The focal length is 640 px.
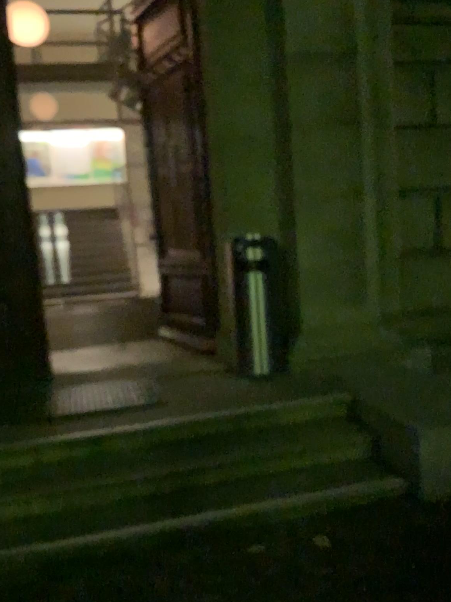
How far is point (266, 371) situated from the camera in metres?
4.60

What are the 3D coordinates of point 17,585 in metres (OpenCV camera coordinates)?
(-0.92, 1.26, 2.83)

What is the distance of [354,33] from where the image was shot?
15.4 ft

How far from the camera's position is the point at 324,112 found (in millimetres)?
4683

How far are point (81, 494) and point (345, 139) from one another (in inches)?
123

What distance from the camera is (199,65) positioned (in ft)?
15.7

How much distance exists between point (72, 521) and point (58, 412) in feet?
3.24

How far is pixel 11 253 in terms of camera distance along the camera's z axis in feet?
16.6

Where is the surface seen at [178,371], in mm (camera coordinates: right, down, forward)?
(-349, 522, 4733)

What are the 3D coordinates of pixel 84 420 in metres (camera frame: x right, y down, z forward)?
(-0.86, 0.74, 3.92)

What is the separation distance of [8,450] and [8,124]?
8.58 ft

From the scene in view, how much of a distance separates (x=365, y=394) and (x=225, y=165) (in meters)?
2.05

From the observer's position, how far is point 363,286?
4.91m

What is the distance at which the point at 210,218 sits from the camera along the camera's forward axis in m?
4.94

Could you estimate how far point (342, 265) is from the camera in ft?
15.9

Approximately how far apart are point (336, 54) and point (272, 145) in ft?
2.62

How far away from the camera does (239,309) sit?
461 cm

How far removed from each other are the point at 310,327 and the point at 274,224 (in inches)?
33.7
